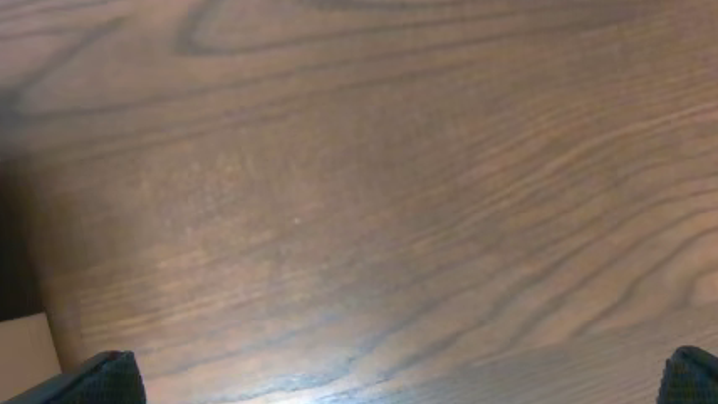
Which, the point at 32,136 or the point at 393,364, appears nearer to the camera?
the point at 393,364

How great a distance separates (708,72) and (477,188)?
0.558ft

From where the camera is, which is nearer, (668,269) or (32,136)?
(668,269)

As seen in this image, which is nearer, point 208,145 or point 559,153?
point 559,153

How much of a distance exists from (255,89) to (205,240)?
0.345 feet

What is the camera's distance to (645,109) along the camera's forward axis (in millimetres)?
340

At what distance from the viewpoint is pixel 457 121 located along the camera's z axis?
353 mm

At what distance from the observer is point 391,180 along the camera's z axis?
1.166 feet

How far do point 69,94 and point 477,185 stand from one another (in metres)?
0.281

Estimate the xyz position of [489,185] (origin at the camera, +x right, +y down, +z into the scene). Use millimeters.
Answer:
(85, -11, 349)

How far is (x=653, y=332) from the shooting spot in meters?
0.335

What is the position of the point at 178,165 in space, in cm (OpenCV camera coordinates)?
(-11.9, -2.5, 37.0)

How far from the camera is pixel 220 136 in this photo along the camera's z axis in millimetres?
368

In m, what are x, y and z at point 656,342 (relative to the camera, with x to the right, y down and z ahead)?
(0.190, 0.090, 0.335)

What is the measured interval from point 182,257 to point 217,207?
0.040m

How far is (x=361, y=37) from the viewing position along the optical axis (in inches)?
14.20

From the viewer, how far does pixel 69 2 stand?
38.2 centimetres

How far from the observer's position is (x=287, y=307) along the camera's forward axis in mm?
359

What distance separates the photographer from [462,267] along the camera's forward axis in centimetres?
34.9

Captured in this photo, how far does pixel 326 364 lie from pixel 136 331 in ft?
0.417

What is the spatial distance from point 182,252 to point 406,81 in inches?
7.33
